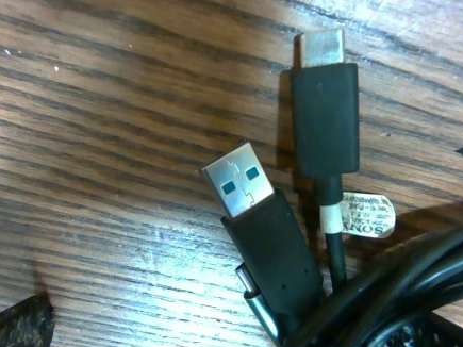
Q: The USB-A plug at (246,192) to the slimmer plug at (325,101), how far? Measure in inches.
A: 1.0 in.
Q: gripper aperture needed for the USB-A plug at (246,192)? Measure in inches.
A: 0.5 in.
Q: Quick one: depth of the USB-A plug at (246,192)?
(A) 3.0 in
(B) 1.9 in
A: (A) 3.0 in
Q: depth from camera for the slimmer plug at (325,101)
(A) 1.7 in
(B) 2.7 in
A: (B) 2.7 in
